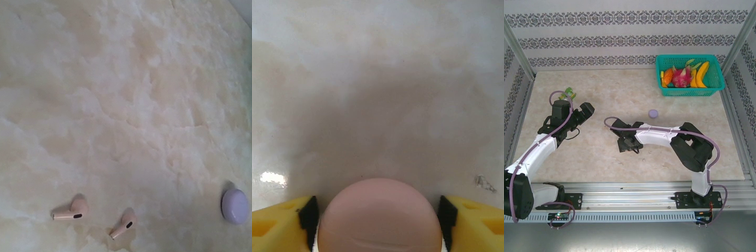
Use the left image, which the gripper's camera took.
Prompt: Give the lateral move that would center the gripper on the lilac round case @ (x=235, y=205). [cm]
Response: Maybe 16.1 cm to the right.

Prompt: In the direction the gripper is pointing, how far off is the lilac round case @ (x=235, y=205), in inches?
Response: Approx. 9.7 in.

